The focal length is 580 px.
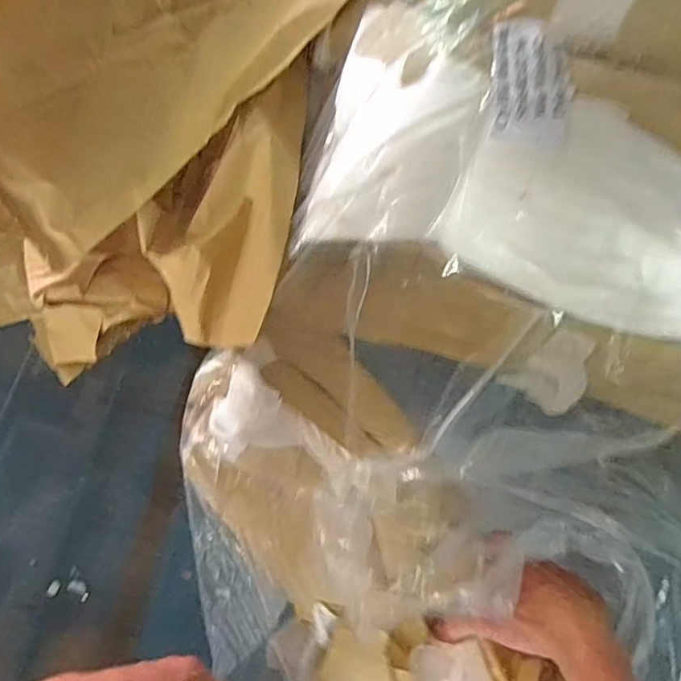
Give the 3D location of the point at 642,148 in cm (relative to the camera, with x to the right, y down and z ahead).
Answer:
(23.7, -15.5, 49.1)

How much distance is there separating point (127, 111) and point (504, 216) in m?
0.406

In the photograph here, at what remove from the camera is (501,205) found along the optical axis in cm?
48.7

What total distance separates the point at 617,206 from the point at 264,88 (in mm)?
353

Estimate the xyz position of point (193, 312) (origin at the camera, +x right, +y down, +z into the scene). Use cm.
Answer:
(-15.0, -2.9, 57.4)

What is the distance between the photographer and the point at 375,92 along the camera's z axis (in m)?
0.520

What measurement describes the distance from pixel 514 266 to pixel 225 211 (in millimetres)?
284

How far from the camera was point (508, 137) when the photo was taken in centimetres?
47.3

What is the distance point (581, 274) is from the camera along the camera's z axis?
51.3 centimetres

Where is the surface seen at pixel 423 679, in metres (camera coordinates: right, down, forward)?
(0.064, 0.274, 0.509)

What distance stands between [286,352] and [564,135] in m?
0.311

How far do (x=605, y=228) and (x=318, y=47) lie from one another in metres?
0.364

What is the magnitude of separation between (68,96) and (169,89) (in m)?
0.110

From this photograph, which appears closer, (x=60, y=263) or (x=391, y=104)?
(x=391, y=104)

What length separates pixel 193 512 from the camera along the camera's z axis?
0.593 metres

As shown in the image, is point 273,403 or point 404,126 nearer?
point 404,126

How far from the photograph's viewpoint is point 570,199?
0.485 m

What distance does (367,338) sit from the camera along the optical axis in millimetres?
561

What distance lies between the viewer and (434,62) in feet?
1.661

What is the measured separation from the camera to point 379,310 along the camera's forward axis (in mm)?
550

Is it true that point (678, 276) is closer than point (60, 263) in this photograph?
Yes
